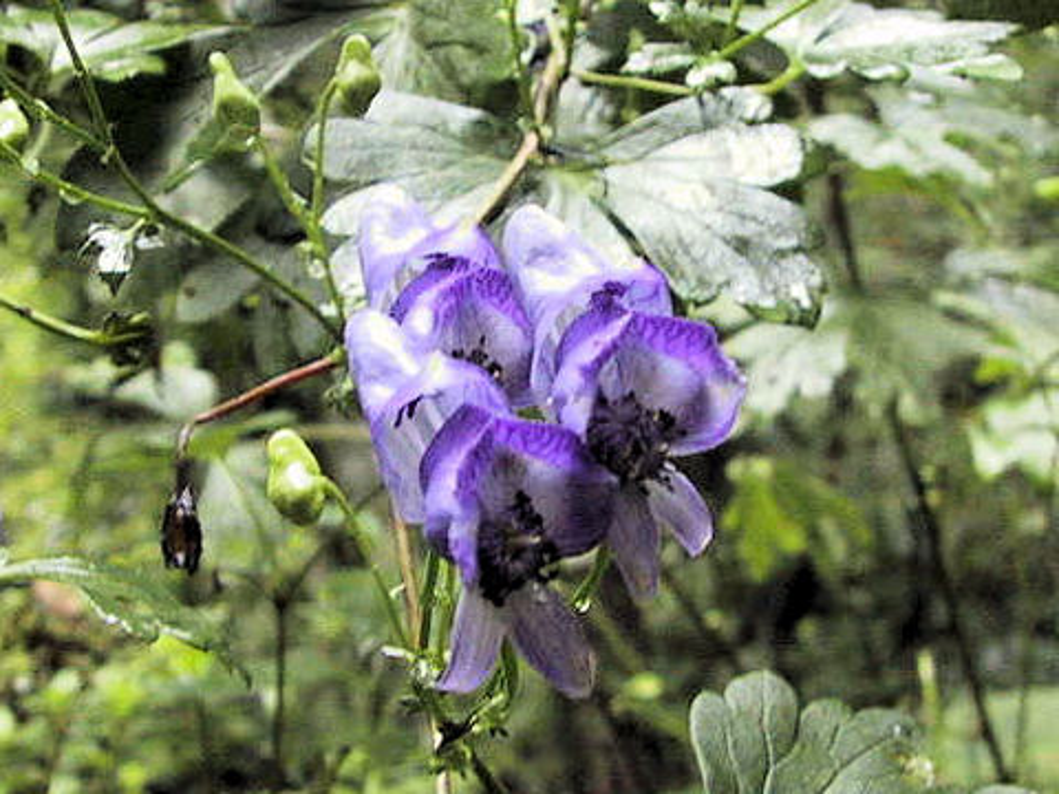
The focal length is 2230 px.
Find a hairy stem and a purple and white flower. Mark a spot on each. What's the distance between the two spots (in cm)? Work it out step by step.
Hairy stem: pixel (318, 201), depth: about 25.8 cm
Purple and white flower: pixel (647, 420), depth: about 21.7 cm
Offset across the image: about 4.4 cm
Depth offset = 25.8 - 21.7 = 4.1 cm
Distance = sqrt(offset across the image^2 + depth offset^2) = sqrt(4.4^2 + 4.1^2) = 6.0 cm
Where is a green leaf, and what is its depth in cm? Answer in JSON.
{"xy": [715, 204], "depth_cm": 27.8}
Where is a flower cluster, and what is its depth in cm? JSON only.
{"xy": [515, 464], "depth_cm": 21.0}
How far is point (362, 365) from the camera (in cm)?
22.1
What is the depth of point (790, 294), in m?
0.274
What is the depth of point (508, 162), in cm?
28.8
